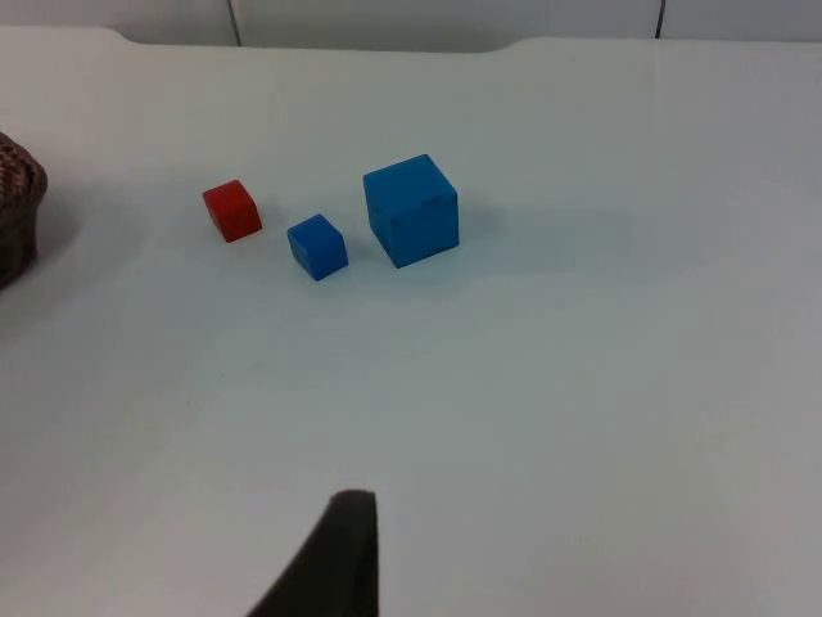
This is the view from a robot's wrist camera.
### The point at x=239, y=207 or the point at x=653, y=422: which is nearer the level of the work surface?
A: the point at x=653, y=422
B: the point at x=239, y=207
A

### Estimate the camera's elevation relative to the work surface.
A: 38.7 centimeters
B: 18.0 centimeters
A

